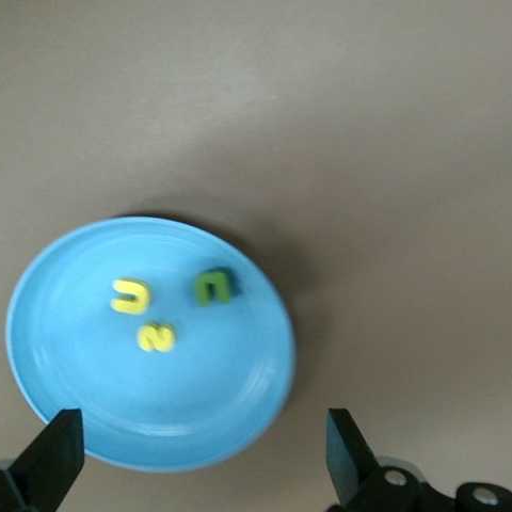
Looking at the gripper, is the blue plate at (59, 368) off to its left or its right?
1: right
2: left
2
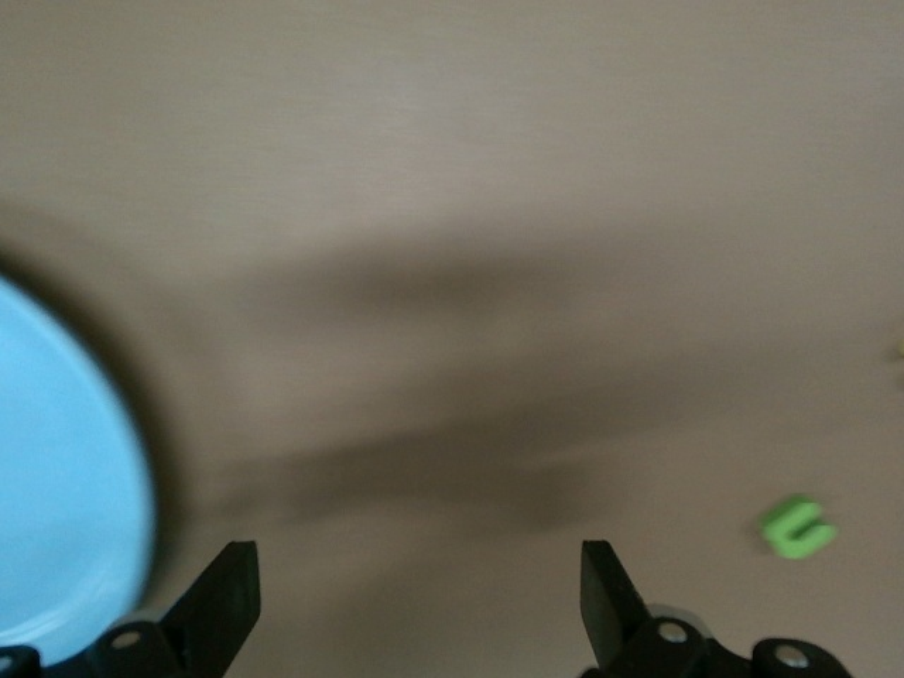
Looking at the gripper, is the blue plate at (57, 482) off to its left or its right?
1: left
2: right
1
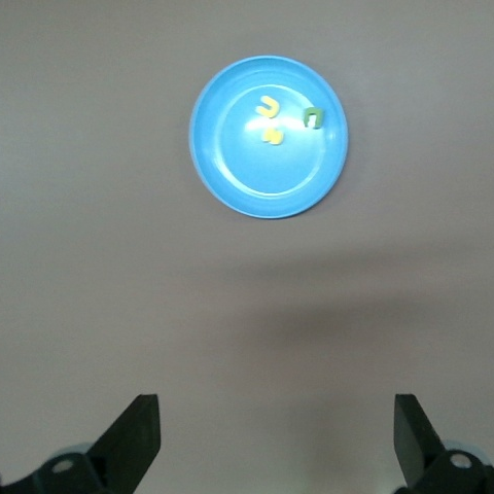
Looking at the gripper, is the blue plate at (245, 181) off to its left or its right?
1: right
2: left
2
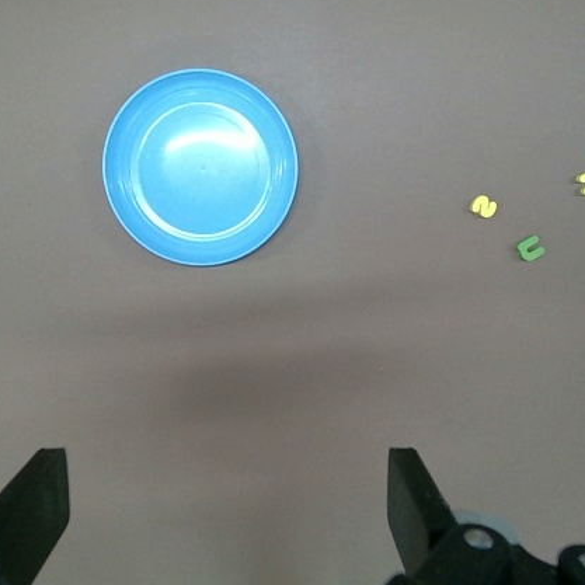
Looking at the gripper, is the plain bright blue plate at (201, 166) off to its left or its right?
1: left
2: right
1
